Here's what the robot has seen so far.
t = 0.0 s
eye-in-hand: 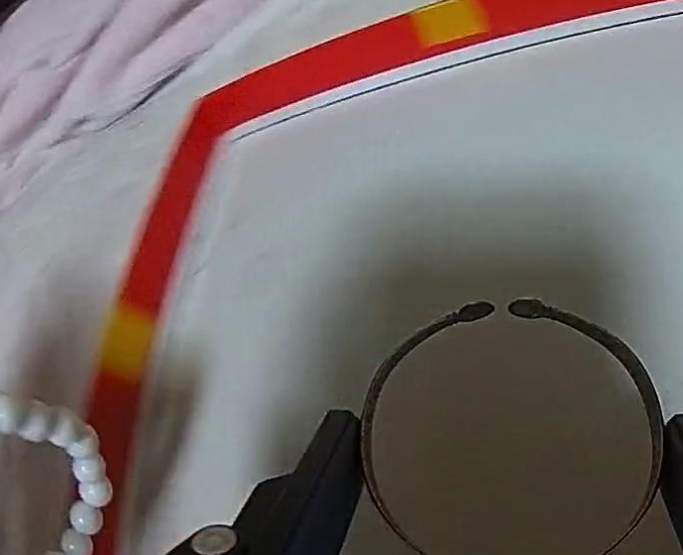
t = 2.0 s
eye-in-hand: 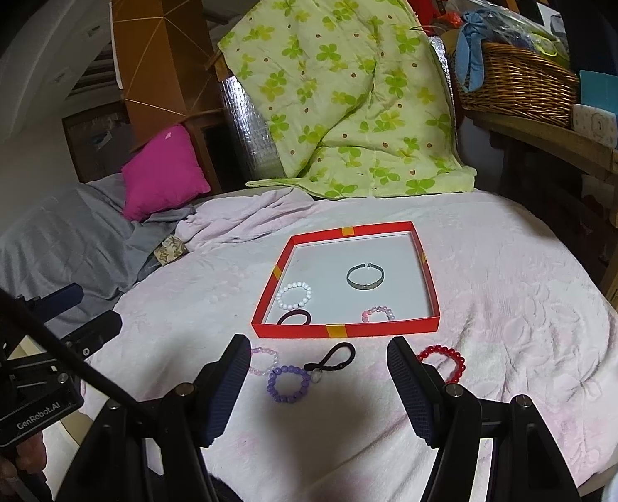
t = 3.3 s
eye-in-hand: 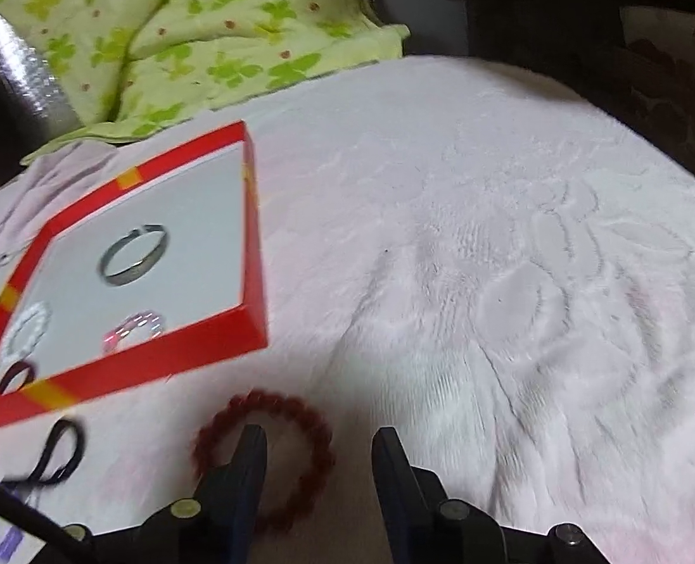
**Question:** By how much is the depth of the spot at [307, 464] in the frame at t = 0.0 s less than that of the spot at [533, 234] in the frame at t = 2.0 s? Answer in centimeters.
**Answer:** 30.6 centimeters

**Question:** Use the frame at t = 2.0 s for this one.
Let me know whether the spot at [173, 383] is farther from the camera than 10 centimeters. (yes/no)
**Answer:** Yes

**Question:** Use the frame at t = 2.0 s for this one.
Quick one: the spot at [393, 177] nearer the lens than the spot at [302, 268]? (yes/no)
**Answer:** No

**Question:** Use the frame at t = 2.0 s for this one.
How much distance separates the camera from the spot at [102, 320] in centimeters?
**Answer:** 12.1 centimeters

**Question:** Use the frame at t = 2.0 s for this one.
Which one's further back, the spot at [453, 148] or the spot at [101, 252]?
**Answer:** The spot at [453, 148]

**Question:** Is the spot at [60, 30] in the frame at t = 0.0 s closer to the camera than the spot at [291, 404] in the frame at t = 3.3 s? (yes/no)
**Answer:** No

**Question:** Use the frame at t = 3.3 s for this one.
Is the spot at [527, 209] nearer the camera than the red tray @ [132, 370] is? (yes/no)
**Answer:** No

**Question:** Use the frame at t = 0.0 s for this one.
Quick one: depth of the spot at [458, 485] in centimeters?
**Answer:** 11.2 centimeters

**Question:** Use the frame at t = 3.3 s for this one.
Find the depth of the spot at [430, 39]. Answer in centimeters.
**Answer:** 85.3 centimeters

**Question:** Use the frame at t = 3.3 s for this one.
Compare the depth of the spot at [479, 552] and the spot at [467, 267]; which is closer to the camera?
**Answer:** The spot at [479, 552]

